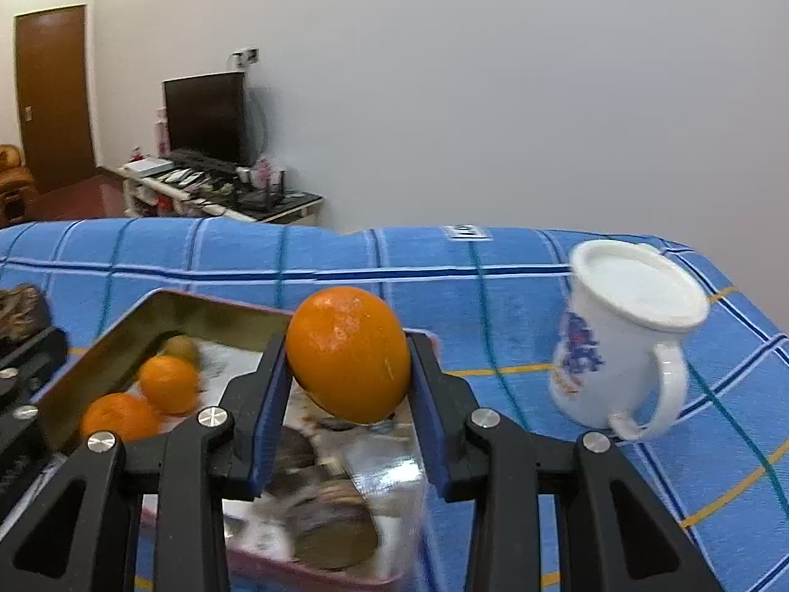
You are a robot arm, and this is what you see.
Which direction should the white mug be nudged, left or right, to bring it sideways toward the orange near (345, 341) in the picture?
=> left
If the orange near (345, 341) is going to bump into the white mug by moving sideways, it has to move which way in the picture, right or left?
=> right
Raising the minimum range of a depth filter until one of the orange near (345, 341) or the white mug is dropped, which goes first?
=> the orange
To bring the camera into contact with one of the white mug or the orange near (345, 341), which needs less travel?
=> the orange
